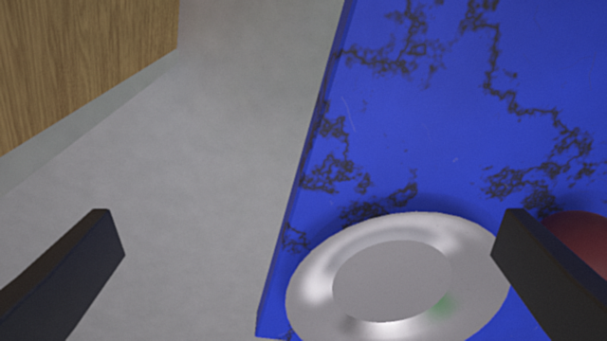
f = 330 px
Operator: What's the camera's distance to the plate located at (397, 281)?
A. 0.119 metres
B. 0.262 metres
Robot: B.
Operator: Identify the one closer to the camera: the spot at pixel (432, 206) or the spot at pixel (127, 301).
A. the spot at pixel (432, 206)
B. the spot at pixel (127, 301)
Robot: A.
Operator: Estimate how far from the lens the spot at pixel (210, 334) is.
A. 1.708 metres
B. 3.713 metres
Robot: A.
